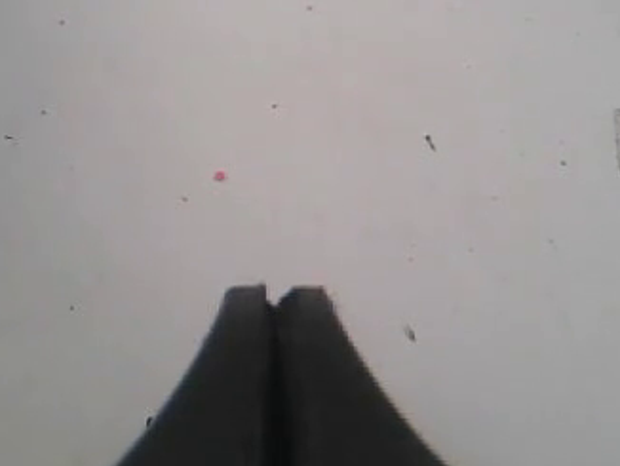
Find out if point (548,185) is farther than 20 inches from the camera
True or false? false
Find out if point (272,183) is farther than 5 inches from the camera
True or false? true
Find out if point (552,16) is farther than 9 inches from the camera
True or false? true
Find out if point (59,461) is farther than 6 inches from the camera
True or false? true
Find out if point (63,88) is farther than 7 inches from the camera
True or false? true
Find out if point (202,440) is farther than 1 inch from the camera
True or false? true
